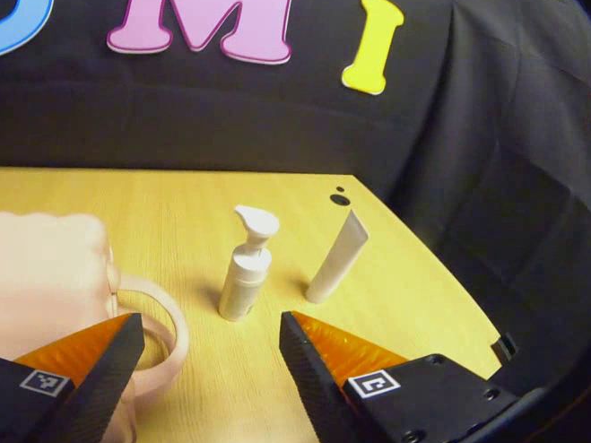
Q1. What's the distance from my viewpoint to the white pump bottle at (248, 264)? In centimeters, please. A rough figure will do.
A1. about 29cm

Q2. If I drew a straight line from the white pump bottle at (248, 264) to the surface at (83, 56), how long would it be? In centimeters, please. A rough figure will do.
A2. about 49cm

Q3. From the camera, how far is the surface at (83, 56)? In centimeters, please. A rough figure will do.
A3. about 33cm

